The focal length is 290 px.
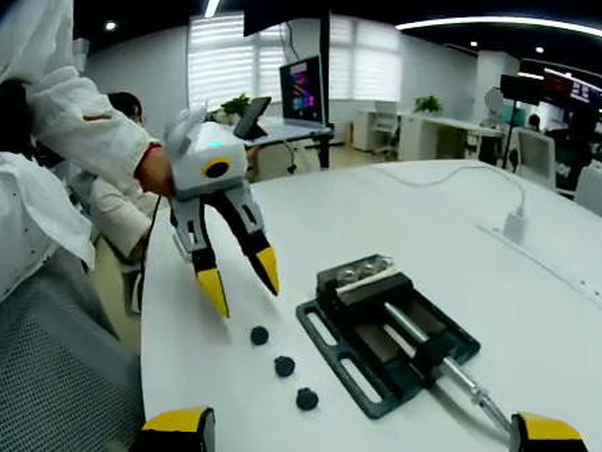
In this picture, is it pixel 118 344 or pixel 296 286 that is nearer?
pixel 118 344

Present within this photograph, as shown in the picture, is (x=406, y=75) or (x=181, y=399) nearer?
(x=181, y=399)

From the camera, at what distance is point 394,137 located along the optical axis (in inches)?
150.20

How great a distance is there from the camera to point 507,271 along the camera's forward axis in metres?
0.334

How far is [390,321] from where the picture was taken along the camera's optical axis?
23.7 cm

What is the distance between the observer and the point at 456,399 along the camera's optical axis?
17.9 cm

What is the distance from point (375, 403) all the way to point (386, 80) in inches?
208.98

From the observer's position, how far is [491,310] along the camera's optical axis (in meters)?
0.268

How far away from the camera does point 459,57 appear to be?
14.988ft

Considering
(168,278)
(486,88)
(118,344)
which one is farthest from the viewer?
(486,88)

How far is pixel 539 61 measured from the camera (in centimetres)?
314.5

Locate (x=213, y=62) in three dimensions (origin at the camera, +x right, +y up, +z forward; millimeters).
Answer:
(-1424, 2511, 3751)

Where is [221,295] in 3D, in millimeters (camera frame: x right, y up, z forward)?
(-81, -66, 272)

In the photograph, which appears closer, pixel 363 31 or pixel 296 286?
pixel 296 286

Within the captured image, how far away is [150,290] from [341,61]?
15.969ft

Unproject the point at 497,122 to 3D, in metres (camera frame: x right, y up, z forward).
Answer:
(2.541, 1.556, 3.082)

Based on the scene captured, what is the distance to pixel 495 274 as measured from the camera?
1.083ft

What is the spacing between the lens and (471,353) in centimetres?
21.4

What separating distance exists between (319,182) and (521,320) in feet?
1.796

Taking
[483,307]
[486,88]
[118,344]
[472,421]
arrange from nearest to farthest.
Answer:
[472,421] < [118,344] < [483,307] < [486,88]

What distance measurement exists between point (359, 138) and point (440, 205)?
4.178 metres

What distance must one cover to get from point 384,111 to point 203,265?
4.197m

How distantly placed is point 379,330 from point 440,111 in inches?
168.04
